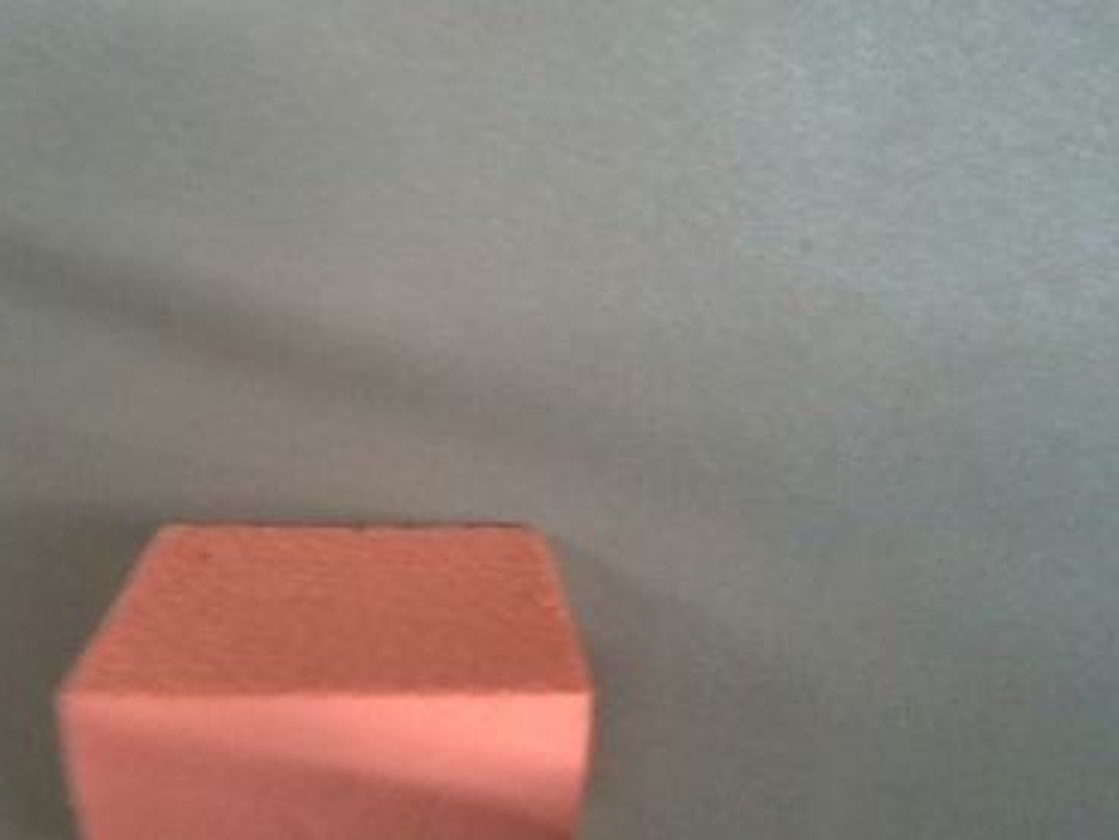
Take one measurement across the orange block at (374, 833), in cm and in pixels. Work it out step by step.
Physical size ≈ 5.2 cm
Edge pixels: (83, 833), (571, 833)
Size in pixels = 571 - 83 = 488 px
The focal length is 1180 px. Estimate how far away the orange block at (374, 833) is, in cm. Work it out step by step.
Distance = focal length · physical size / size in pixels = 1180 · 5.2 / 488 = 12.6 cm
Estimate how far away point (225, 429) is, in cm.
17.7
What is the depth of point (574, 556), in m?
0.180
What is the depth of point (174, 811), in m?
0.123
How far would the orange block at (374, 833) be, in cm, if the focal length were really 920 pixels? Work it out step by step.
Distance = focal length · physical size / size in pixels = 920 · 5.2 / 488 = 9.8 cm
